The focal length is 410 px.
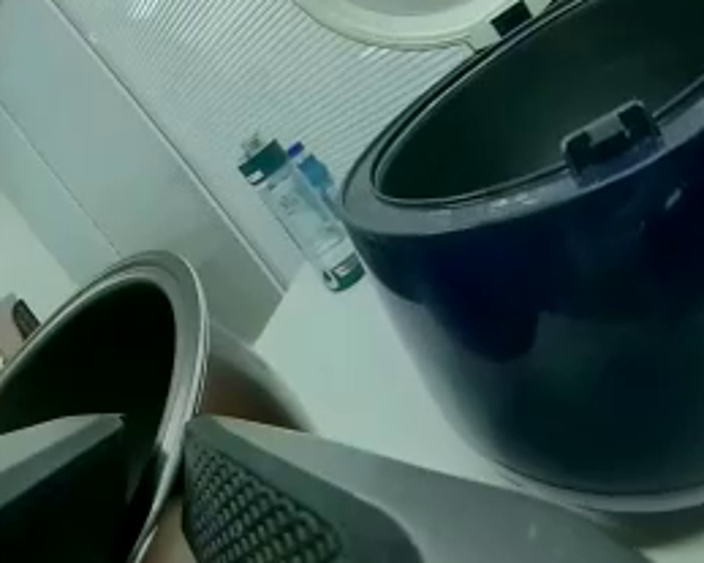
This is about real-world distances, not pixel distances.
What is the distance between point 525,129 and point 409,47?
11.4 cm

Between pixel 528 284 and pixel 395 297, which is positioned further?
pixel 395 297

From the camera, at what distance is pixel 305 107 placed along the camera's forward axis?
119.3cm

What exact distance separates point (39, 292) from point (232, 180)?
238.3 centimetres

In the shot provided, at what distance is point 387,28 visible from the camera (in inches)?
13.11

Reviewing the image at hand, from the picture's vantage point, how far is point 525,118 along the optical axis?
330 mm

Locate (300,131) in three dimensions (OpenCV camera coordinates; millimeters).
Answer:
(-139, -463, 1258)

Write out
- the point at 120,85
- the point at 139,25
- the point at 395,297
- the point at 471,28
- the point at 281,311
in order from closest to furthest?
the point at 395,297 < the point at 471,28 < the point at 281,311 < the point at 139,25 < the point at 120,85

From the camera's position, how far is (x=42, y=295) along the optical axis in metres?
2.68

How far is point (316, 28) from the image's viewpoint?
1.01 meters

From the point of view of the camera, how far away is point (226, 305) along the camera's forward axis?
2094 mm

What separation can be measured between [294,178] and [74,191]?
210.6cm

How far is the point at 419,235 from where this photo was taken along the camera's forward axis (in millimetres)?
158

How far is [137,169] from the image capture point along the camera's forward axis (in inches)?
65.35

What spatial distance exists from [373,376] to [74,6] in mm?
1705

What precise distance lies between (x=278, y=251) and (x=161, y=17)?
99.4 centimetres

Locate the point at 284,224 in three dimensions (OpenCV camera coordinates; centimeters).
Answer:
(-9.7, -8.4, 61.6)

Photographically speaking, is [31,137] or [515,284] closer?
[515,284]

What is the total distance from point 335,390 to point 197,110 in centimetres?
122.4

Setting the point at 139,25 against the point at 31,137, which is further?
the point at 31,137

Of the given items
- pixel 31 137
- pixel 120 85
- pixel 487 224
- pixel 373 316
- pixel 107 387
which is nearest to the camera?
pixel 487 224

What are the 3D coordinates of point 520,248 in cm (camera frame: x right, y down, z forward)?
(5.3, -0.9, 13.8)

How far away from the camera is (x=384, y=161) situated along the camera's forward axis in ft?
0.91
